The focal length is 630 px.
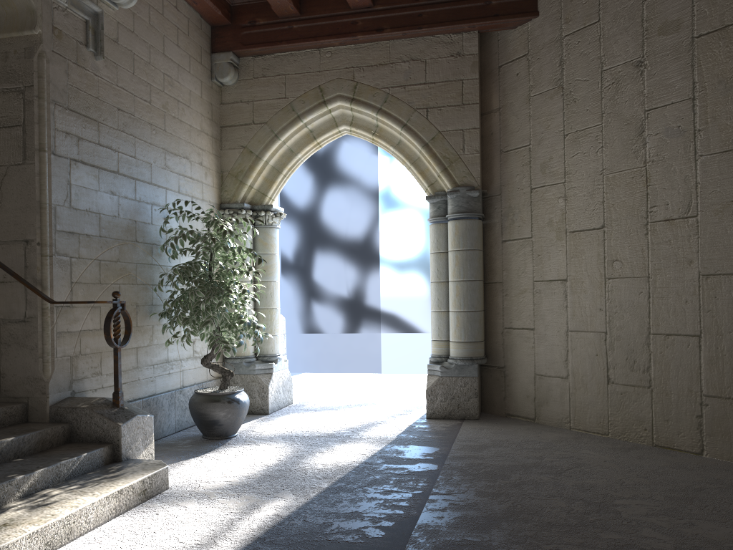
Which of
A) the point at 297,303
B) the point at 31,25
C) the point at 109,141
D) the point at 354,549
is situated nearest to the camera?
the point at 354,549

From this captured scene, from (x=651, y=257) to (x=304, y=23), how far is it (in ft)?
10.3

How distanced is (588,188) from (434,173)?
1.23 meters

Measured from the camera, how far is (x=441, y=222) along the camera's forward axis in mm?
5102

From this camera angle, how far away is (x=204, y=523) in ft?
8.55

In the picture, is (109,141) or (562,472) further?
(109,141)

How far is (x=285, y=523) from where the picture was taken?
2.60m

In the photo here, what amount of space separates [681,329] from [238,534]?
8.94ft

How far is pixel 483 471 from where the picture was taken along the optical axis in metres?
3.34

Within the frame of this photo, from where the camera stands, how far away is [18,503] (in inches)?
100

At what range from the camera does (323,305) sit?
703 cm

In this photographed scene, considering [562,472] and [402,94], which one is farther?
[402,94]

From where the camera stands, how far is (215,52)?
5.13m

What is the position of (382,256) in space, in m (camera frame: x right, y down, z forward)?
(0.17, -0.53, 6.87)

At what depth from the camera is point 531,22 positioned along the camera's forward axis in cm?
461

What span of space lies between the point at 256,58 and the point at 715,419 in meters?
4.23

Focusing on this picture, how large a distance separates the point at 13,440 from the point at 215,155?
2.95 metres

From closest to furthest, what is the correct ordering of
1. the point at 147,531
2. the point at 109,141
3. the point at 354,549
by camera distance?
the point at 354,549, the point at 147,531, the point at 109,141

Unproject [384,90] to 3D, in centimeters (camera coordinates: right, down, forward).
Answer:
(14, -167, 495)

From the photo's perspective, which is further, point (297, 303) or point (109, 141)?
point (297, 303)

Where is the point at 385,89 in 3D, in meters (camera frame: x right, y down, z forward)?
(0.15, -1.68, 4.95)

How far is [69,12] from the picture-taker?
11.5 feet

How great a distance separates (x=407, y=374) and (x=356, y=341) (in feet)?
11.7
